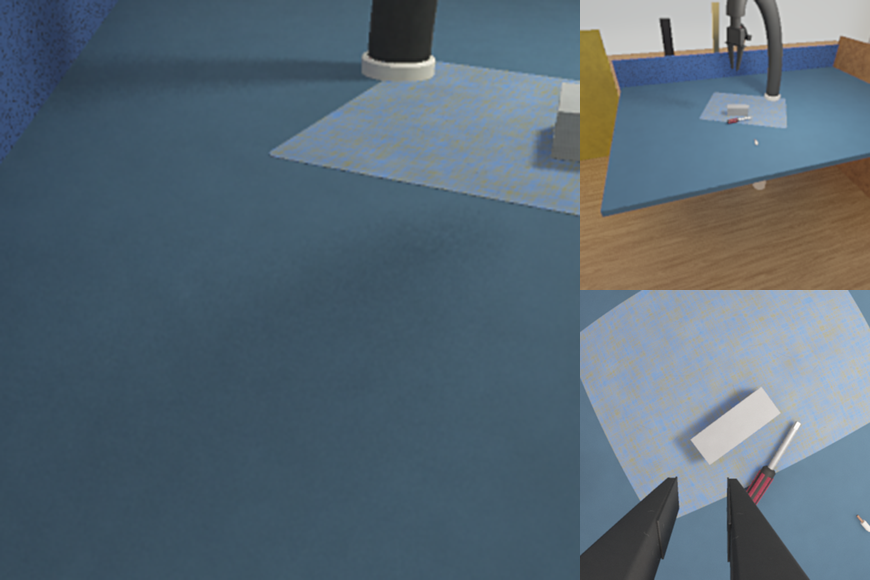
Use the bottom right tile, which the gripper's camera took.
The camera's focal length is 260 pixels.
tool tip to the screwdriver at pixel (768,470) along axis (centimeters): 20
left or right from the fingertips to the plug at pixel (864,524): right
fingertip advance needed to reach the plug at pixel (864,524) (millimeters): 194
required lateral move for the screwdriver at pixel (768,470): right
